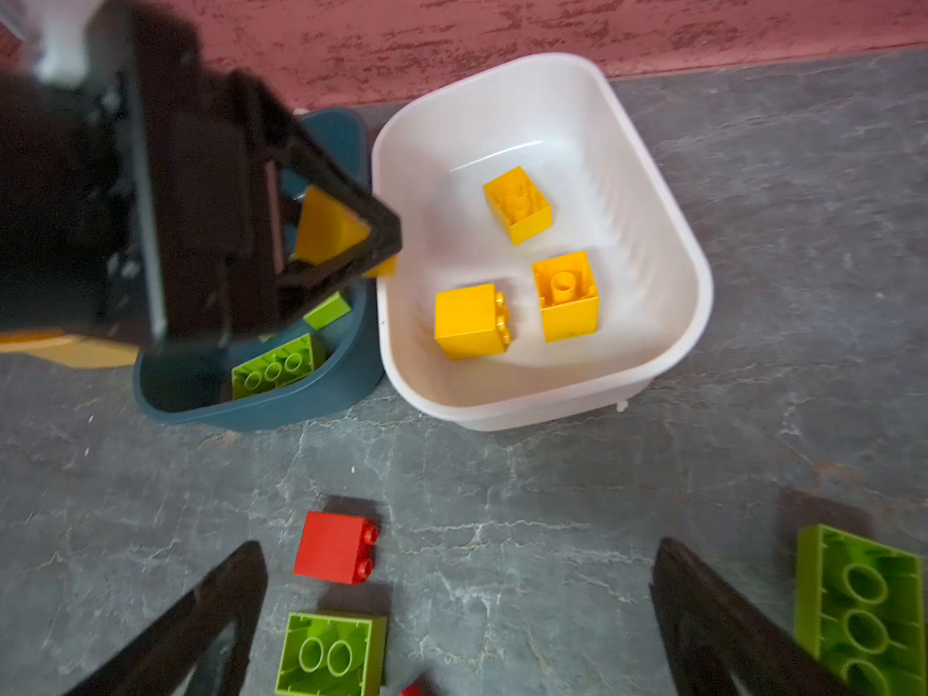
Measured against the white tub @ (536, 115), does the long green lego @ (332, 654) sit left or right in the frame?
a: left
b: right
a: left
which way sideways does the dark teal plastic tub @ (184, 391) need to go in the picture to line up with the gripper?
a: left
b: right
b: right
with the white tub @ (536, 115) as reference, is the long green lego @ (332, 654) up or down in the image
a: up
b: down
b: down
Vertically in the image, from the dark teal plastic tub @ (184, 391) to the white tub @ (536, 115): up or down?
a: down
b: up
b: up
